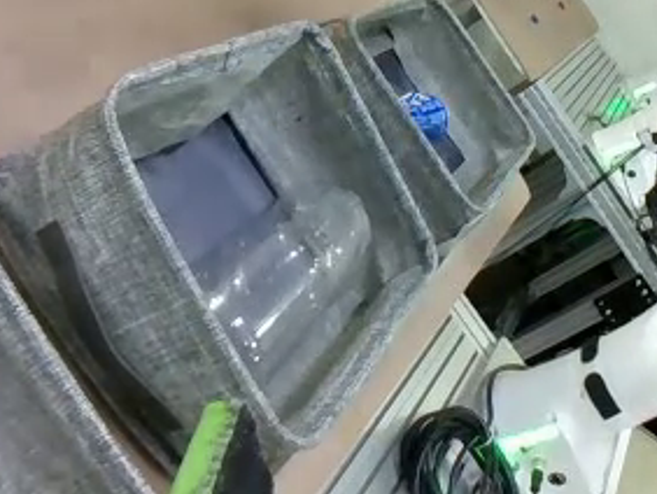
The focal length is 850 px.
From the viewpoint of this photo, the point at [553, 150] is 2103 mm away.
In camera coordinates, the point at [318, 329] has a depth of 631 mm.
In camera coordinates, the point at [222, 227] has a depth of 617 mm.
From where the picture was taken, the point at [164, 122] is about 536 mm away.
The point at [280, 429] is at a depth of 434 mm.
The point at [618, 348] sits 920 mm from the camera.
